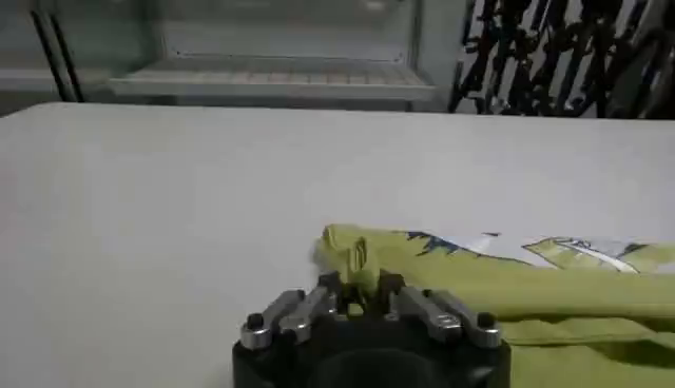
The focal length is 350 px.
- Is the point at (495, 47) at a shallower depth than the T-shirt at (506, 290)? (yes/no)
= no
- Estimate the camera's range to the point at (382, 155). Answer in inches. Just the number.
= 16.3
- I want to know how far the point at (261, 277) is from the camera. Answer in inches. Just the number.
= 9.1
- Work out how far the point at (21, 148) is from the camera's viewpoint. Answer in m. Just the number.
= 0.392
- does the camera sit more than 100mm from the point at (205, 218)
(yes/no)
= yes
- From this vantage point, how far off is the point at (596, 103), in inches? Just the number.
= 48.6
